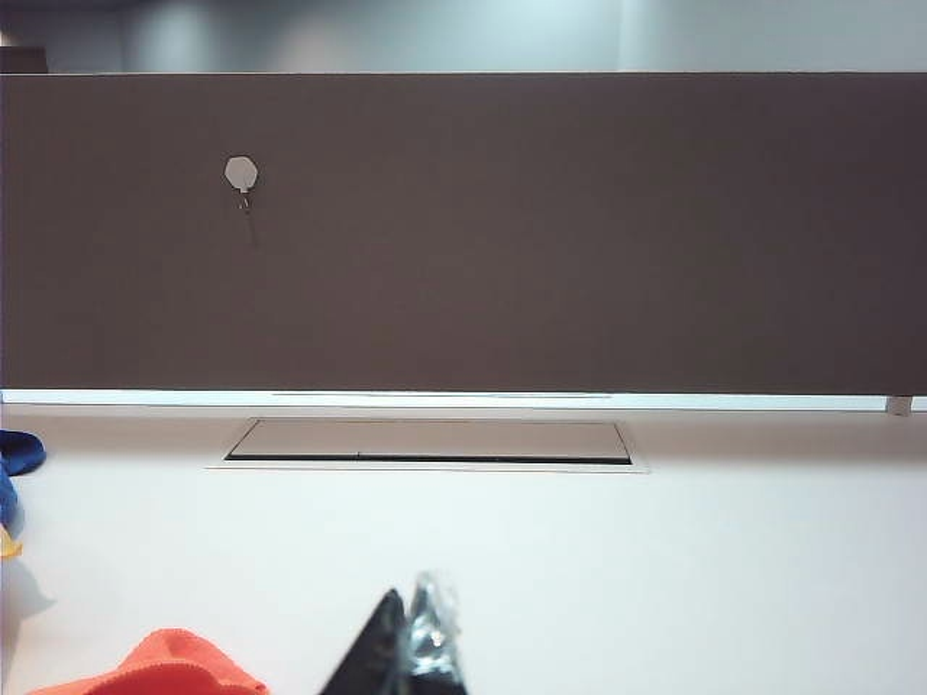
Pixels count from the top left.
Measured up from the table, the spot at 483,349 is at 7 centimeters.
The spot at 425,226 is 20 centimeters above the table.
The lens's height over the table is 27 centimeters.
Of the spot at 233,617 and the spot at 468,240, the spot at 233,617 is lower.
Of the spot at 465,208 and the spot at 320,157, the spot at 465,208 is lower.
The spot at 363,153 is 27 centimeters above the table.
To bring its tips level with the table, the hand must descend 21 centimeters.
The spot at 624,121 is 30 centimeters above the table.
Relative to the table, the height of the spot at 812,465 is 0 centimeters.
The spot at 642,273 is 15 centimeters above the table.
